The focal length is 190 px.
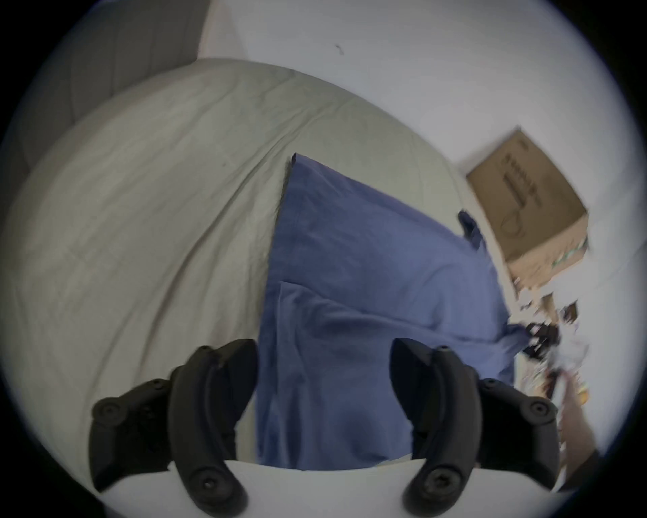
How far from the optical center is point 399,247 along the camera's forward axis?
23.5cm

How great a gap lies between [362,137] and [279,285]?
35.8 cm

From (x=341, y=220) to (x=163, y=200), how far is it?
184 mm

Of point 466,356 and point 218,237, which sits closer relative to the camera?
point 218,237

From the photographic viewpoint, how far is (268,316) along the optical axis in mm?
135

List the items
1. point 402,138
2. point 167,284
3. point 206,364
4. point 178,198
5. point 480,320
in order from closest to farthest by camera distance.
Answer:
point 206,364 → point 167,284 → point 178,198 → point 480,320 → point 402,138

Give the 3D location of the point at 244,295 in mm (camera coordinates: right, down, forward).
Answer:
(-59, 26, 133)

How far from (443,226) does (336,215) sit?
26.2 centimetres

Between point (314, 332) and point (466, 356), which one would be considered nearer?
point (314, 332)

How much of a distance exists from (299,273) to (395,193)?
226 mm

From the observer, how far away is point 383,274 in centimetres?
20.3

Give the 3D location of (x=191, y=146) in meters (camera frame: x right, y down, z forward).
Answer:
(-0.154, -0.132, 0.164)

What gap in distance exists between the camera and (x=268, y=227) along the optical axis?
0.17 metres

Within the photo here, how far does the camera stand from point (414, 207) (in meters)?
0.30

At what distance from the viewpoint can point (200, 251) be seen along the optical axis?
0.13m

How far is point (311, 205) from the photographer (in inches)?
7.72

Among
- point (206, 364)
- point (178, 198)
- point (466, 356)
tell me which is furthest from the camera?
point (466, 356)

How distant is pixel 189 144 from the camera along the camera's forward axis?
0.537 ft

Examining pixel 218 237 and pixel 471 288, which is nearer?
pixel 218 237

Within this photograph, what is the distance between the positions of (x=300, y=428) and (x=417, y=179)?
0.46 metres

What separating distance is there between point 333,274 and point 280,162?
14.7 centimetres

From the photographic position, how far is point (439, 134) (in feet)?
2.29

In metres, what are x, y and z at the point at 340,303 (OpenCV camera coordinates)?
(0.014, 0.038, 0.165)
